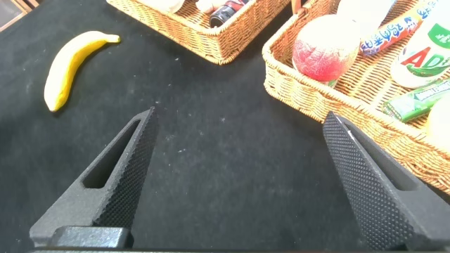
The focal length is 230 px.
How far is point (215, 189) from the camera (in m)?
0.285
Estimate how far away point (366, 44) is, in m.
0.305
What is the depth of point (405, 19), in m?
0.306
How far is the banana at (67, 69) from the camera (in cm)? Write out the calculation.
Physical span ≈ 16.3 cm
Opposite edges: (44, 97), (101, 32)
Apparent span = √((101 − 44)² + (97 − 32)²) = 86 px
Depth = focal length × physical span / apparent span = 230 × 16.3 / 86 = 43.6 cm
